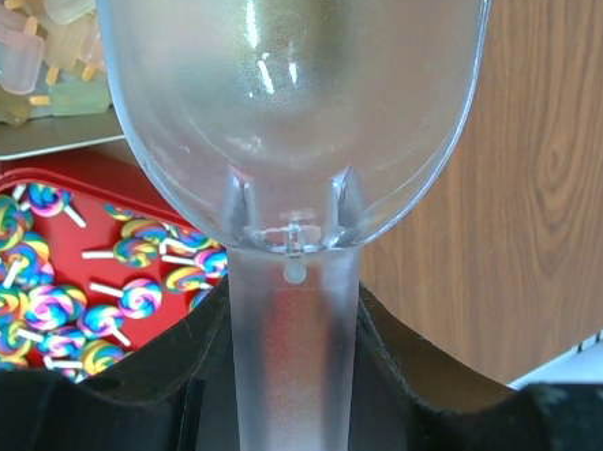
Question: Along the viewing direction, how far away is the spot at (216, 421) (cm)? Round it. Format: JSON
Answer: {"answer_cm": 9}

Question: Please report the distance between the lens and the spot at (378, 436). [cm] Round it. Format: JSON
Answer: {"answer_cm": 8}

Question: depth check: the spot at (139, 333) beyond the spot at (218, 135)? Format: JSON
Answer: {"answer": true}

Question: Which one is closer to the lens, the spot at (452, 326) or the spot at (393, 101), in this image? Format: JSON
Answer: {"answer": "spot at (393, 101)"}

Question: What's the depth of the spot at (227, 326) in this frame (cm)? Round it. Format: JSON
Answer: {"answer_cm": 10}

